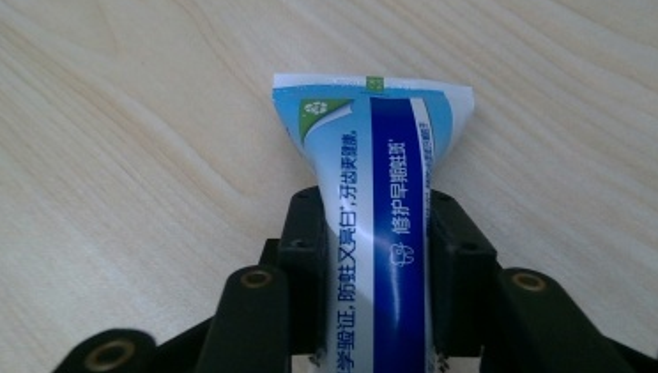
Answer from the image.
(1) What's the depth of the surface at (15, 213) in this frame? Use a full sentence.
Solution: In this image, the depth of the surface at (15, 213) is roughly 0.12 m.
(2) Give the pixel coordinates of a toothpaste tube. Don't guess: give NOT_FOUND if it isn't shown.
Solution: (381, 197)
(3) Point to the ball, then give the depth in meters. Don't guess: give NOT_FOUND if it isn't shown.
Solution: NOT_FOUND
